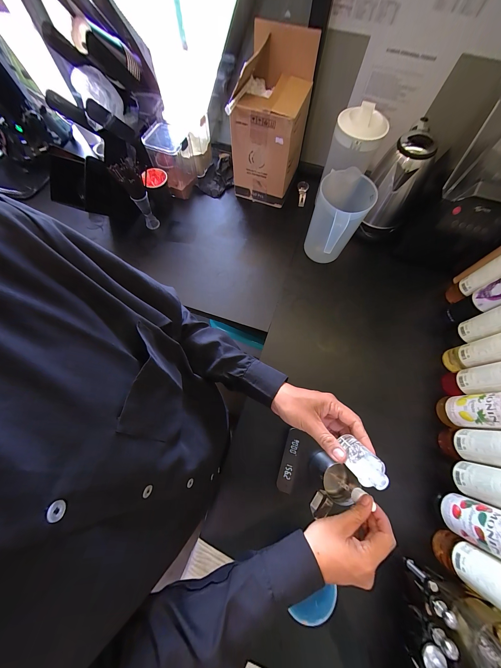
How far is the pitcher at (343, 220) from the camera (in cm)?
61.4
